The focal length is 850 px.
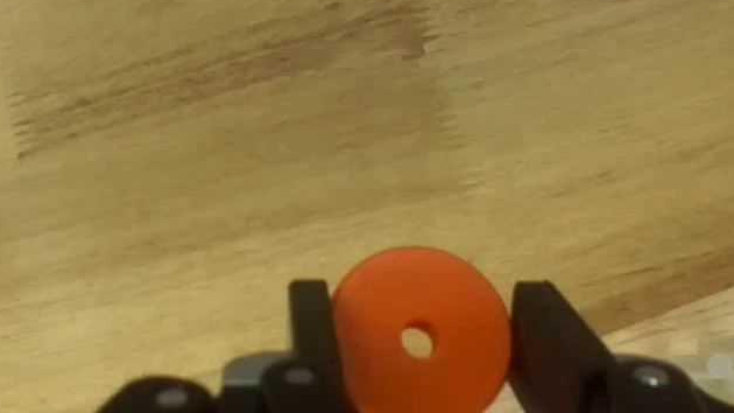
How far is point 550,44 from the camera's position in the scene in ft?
0.91

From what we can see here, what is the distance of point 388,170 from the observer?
26.5 cm

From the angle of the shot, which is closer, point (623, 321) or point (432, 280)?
point (432, 280)

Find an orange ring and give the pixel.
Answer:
(421, 393)

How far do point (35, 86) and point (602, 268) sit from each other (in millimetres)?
183

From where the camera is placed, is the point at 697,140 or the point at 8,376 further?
the point at 697,140

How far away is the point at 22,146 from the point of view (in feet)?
0.85

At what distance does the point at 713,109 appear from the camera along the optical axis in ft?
0.90

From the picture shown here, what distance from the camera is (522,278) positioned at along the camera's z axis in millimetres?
261

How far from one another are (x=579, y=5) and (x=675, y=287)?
91 mm

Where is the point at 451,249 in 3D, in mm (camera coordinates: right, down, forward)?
(25, 13, 261)

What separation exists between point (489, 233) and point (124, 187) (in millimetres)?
112

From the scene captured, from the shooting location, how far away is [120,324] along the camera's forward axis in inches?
9.82

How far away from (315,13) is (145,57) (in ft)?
0.18

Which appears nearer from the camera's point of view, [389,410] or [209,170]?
[389,410]

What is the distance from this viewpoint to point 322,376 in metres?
0.13

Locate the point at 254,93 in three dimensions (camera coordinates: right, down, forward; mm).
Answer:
(-35, -35, 267)

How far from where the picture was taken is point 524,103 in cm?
27.2
